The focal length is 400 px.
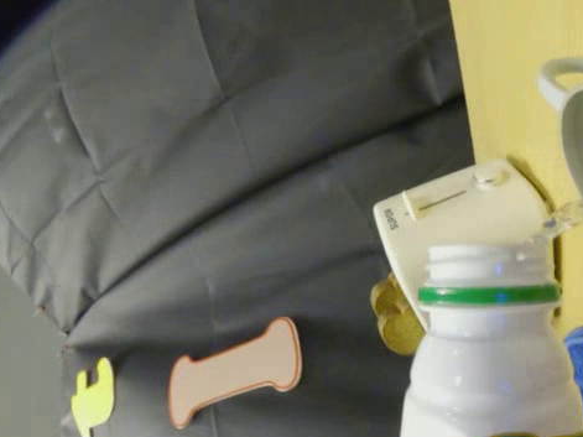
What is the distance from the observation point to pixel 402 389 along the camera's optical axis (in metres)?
0.50

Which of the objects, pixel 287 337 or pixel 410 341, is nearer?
pixel 410 341

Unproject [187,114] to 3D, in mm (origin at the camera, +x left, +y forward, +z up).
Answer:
(226, 749, 233)

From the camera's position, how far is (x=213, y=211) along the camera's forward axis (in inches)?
32.98

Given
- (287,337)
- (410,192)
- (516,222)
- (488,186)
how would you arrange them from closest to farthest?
(516,222)
(488,186)
(410,192)
(287,337)

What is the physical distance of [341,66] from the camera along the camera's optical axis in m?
0.64

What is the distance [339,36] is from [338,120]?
198 millimetres

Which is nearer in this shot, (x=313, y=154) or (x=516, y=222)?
(x=516, y=222)

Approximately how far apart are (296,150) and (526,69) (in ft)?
1.53

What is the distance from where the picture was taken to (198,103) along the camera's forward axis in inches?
29.42

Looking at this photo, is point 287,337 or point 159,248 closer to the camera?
point 287,337

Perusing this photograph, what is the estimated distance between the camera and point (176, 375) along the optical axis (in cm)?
76.3

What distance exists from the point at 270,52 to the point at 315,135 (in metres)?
0.24

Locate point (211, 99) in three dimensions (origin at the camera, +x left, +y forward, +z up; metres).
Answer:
(0.179, 0.734, 0.258)

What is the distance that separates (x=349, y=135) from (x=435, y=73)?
0.18 m

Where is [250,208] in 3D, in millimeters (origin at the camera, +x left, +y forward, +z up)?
(86, 828, 25)

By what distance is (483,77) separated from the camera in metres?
0.38

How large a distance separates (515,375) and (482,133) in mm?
460

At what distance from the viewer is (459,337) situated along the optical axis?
0.287ft

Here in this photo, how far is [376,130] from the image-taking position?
674 millimetres

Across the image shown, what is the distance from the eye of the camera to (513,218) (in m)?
0.32

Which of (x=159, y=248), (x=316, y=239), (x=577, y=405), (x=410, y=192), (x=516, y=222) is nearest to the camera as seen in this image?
(x=577, y=405)

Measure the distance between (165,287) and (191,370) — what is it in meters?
0.25
